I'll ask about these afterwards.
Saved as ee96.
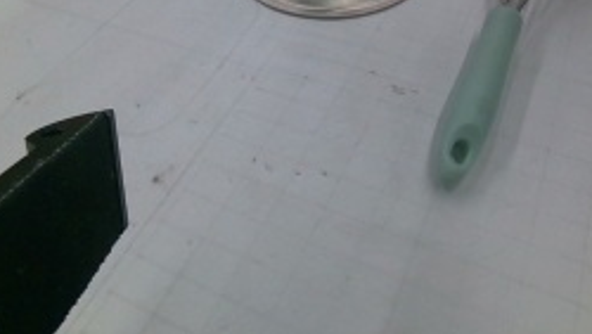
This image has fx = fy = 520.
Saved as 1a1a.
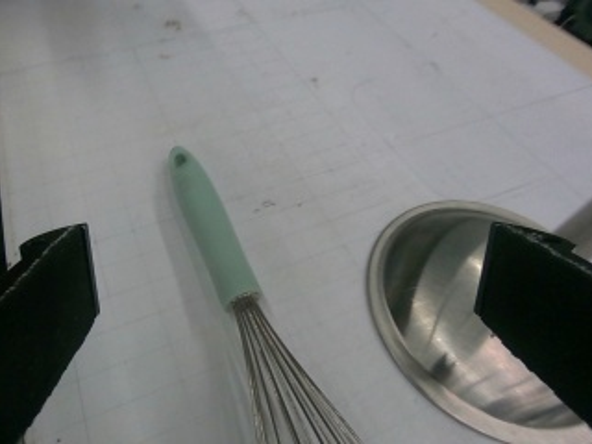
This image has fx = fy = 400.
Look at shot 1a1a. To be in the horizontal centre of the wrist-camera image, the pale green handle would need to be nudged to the right.
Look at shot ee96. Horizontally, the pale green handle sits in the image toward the right.
